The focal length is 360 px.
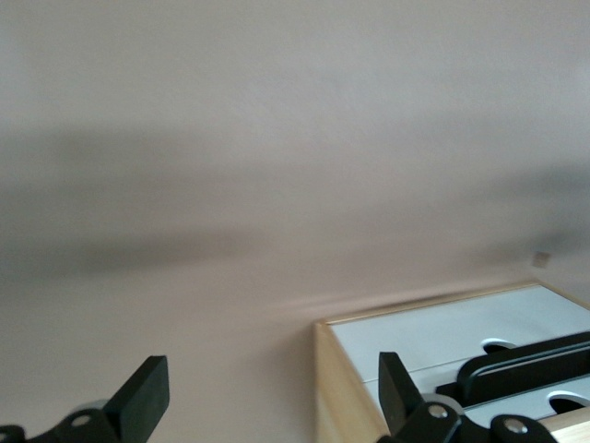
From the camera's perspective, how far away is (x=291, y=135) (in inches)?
14.35

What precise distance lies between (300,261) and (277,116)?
163 mm

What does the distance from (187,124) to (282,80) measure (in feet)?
0.328

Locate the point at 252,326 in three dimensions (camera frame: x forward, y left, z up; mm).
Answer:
(426, 55, -120)

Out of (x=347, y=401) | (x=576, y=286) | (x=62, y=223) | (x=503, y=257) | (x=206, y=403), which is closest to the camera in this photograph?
(x=62, y=223)

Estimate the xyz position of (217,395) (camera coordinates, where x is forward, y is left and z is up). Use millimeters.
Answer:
(445, 101, -213)

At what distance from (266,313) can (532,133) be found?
39.7 centimetres

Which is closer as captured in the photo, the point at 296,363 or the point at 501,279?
the point at 296,363

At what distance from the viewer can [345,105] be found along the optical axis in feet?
1.212

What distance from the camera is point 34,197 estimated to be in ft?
1.054

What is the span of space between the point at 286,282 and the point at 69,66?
0.294m

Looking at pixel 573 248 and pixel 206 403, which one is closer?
pixel 206 403

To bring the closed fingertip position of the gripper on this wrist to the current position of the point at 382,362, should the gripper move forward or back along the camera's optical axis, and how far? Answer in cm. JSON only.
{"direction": "back", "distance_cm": 2.3}

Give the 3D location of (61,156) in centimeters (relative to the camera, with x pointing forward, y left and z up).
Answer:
(31.6, 21.1, 6.2)

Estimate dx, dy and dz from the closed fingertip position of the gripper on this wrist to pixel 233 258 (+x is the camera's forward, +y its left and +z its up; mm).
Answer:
(228, 60, 26)

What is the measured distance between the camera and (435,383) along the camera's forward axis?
34.2 cm

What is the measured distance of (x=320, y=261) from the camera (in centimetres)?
42.2

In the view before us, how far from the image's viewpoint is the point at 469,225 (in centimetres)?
46.5

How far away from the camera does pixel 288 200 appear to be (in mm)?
386

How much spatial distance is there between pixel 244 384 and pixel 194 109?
0.333 m

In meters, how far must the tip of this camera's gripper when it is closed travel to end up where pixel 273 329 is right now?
0.281

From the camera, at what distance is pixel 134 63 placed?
1.010 feet

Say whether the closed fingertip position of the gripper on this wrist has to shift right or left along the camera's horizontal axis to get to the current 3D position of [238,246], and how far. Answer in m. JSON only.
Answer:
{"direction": "left", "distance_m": 0.054}

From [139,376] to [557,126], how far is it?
0.534 m

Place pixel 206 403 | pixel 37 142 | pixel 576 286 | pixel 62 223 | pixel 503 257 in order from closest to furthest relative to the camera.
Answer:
1. pixel 37 142
2. pixel 62 223
3. pixel 206 403
4. pixel 503 257
5. pixel 576 286

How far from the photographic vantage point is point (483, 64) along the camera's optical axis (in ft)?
1.298

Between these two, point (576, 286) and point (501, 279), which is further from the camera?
point (576, 286)
